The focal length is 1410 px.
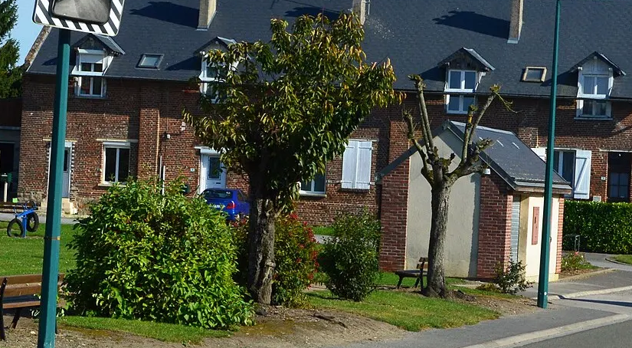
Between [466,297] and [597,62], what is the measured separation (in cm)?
2639

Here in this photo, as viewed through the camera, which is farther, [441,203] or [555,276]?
[555,276]

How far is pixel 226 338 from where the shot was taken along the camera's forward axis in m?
18.5

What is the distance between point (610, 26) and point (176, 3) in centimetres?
1763

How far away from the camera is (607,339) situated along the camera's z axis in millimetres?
23725

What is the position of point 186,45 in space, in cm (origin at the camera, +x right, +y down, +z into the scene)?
(-507, -506, 5613)

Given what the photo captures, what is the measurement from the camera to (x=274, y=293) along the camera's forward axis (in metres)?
21.7

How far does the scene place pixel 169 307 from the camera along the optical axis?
18.8m

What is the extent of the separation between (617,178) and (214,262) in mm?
35563

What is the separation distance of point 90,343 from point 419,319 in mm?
8244

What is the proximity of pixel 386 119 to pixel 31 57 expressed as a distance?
14098 mm

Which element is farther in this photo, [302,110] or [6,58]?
[6,58]

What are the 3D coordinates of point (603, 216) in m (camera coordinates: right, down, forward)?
(10.52, 1.59, 51.28)

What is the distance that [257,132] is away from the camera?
2082cm

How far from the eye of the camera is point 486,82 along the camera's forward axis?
5313 centimetres

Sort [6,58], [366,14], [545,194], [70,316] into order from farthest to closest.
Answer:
[6,58] → [366,14] → [545,194] → [70,316]

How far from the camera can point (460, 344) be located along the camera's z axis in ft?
70.2

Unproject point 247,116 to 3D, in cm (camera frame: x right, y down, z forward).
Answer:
(-98, -84, 2071)

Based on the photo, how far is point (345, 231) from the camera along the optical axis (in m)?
24.8

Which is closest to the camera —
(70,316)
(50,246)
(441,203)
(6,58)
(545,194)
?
(50,246)

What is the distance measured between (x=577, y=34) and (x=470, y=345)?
3494 cm

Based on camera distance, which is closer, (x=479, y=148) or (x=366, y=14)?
(x=479, y=148)

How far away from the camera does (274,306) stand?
2151 centimetres
